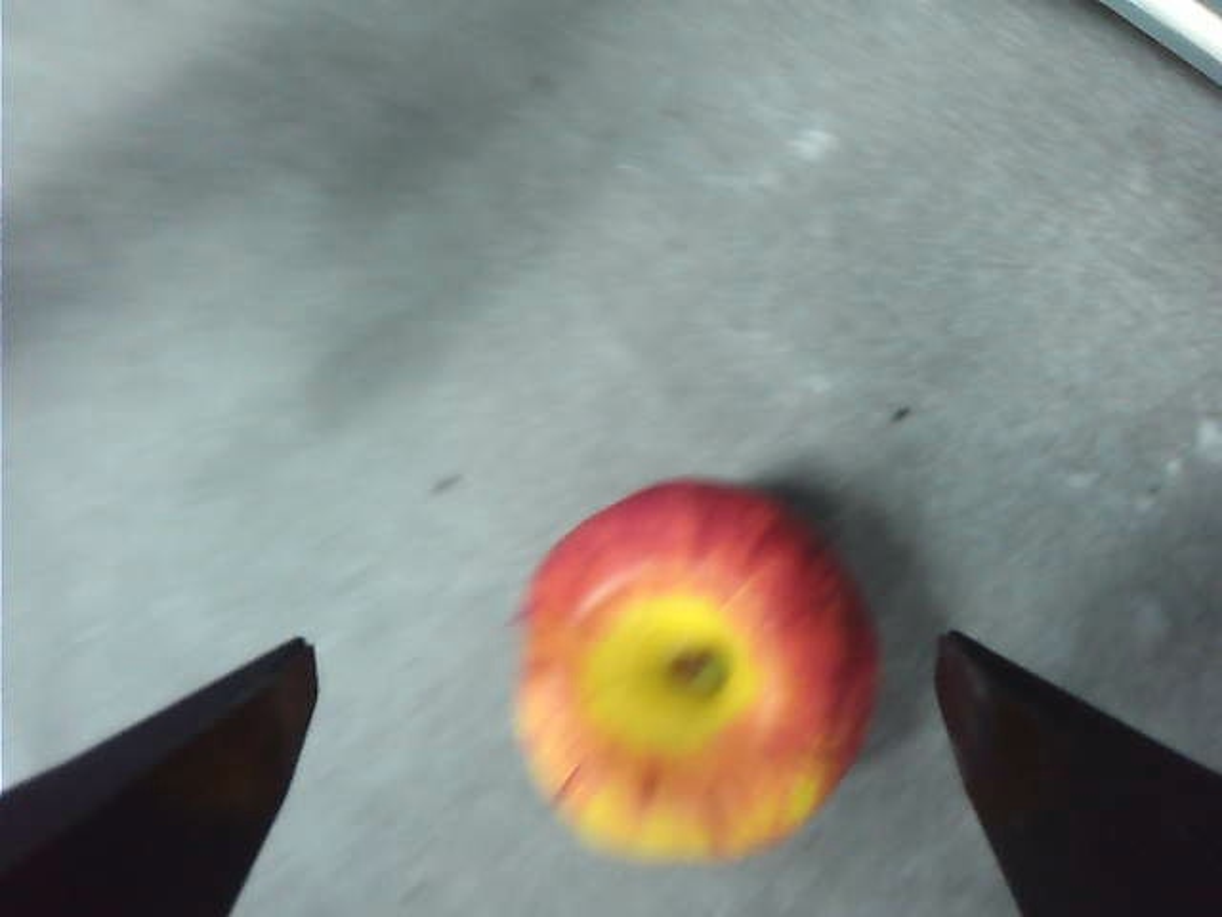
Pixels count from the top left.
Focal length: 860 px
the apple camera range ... 15.4cm
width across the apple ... 6.6cm
